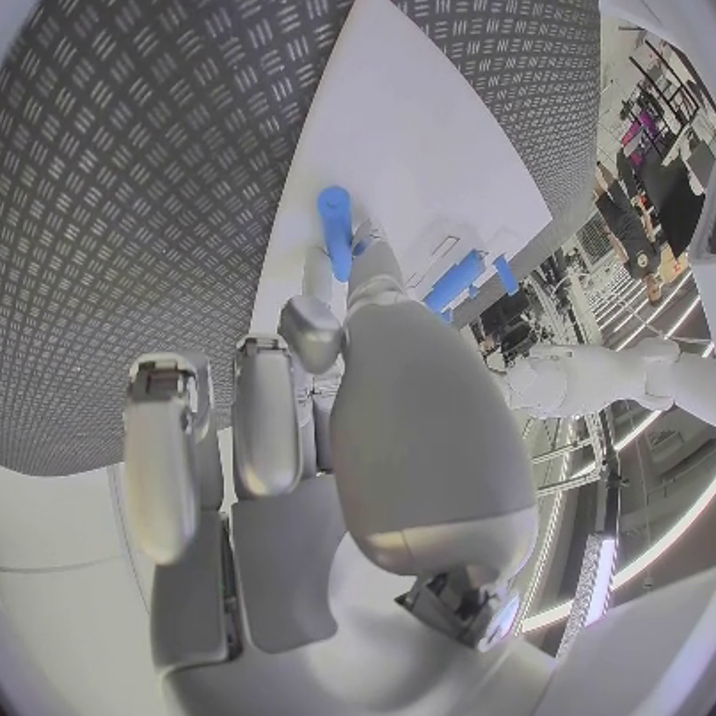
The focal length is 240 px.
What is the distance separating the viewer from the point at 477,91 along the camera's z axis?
7.6cm

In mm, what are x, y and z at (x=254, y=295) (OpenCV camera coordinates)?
(-64, -30, 138)

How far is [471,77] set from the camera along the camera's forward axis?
0.226 ft

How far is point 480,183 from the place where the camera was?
5.32 inches

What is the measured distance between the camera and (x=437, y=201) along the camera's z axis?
0.134m

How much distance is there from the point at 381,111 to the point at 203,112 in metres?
0.065

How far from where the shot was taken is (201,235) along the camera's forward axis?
8.4 centimetres

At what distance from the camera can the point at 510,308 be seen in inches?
62.67

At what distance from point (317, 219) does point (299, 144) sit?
0.118ft

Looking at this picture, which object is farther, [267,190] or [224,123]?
[267,190]

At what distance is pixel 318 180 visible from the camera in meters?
0.090

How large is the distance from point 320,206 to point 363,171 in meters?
0.024

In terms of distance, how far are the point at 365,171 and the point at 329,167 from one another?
0.018m

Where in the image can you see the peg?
(334,231)

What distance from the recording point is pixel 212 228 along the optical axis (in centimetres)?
8.5

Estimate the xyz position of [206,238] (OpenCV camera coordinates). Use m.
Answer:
(-0.067, -0.041, 0.087)

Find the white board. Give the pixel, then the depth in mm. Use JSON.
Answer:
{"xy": [404, 118], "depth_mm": 79}

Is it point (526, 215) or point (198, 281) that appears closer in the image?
point (198, 281)

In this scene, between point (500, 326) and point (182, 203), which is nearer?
point (182, 203)
